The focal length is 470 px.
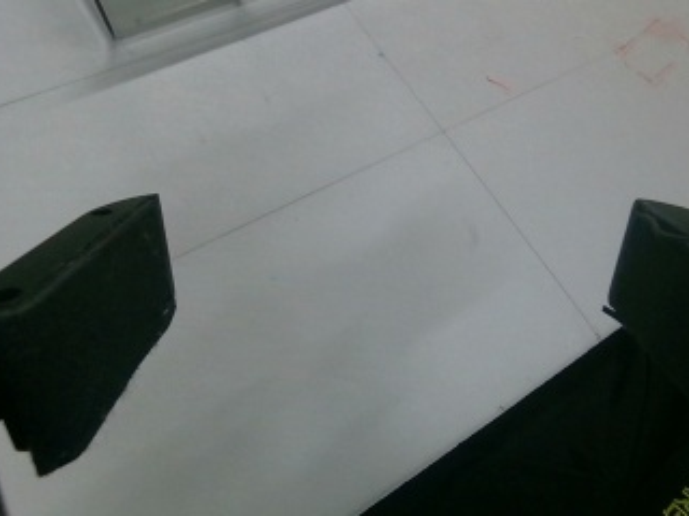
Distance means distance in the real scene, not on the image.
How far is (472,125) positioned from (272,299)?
0.385 ft

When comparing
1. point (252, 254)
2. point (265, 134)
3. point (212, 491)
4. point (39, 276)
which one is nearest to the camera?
point (39, 276)

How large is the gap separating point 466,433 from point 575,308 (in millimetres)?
66

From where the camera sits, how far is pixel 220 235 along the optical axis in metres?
0.174

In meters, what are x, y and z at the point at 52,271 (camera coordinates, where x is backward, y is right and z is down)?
(-0.065, -0.040, 0.002)

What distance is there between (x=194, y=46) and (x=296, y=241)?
0.106 m

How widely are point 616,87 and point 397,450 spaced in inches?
7.94

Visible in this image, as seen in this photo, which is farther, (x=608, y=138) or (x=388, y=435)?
(x=608, y=138)

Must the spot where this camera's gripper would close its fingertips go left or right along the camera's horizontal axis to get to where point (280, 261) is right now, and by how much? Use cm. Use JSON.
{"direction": "left", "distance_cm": 3.1}

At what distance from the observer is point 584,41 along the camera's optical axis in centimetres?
23.4

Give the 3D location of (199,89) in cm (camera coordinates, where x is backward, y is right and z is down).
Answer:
(-20.0, -6.1, -7.2)

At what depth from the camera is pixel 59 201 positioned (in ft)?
0.572

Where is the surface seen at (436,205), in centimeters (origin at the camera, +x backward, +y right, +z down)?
(-18.8, 3.7, -2.1)

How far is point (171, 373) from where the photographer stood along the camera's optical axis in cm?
15.4

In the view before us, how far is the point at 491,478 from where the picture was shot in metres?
0.152

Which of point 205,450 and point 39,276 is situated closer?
point 39,276

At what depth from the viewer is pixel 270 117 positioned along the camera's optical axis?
19.7 centimetres

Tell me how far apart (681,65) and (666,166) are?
7.0 cm

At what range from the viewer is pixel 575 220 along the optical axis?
0.632 ft

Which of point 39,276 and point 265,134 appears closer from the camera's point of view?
point 39,276

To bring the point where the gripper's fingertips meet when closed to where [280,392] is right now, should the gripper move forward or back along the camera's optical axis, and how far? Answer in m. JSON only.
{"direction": "forward", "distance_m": 0.048}

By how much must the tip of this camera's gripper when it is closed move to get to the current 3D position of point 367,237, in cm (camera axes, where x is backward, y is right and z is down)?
(-7.2, 0.0, -0.3)

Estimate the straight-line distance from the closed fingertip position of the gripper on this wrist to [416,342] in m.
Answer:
0.070

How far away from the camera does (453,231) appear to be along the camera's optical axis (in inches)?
7.26

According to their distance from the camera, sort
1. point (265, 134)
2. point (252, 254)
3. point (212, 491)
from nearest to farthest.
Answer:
point (212, 491) < point (252, 254) < point (265, 134)

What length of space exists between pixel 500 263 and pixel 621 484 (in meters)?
0.087

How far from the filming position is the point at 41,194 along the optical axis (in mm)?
175
